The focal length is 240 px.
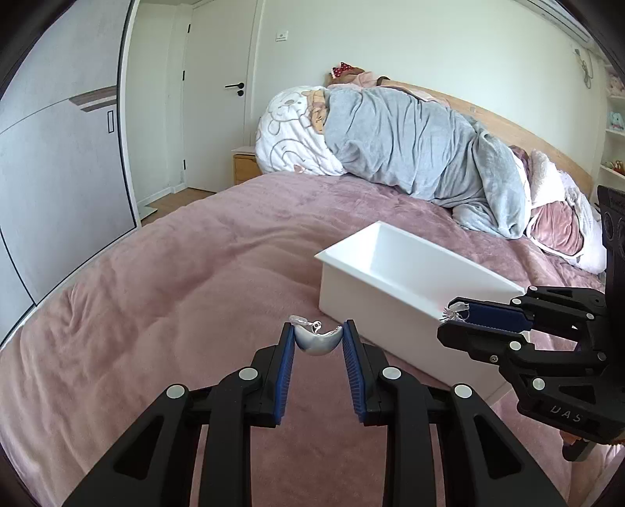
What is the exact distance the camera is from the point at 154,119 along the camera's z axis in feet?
4.849

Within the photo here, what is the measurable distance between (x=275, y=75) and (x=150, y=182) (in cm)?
147.6

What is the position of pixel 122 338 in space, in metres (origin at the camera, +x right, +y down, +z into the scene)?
(-0.244, 0.088, 0.223)

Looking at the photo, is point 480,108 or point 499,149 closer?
point 499,149

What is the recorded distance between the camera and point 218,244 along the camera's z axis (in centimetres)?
40.6

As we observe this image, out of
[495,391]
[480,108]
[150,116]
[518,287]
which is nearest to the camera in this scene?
[495,391]

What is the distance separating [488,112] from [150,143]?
259.0 cm

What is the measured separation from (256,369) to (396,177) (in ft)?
2.877

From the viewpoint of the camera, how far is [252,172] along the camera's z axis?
131.8cm

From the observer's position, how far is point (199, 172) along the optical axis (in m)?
2.005

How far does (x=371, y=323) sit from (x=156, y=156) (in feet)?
7.813

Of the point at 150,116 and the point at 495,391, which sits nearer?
the point at 495,391

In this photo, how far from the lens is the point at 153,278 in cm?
29.9

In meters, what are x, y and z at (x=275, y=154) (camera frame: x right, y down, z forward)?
(-0.144, -0.421, 0.803)

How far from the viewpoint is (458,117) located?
0.693 m

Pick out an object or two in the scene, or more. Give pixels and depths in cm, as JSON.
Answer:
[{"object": "heaped bedding", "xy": [410, 148], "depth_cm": 73.9}, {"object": "bed", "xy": [176, 273], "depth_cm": 32.5}, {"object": "box", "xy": [410, 281], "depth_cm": 40.3}, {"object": "pink plush bedspread", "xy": [156, 296], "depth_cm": 28.3}]

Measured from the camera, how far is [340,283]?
299 millimetres

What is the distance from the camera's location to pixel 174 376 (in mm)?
213
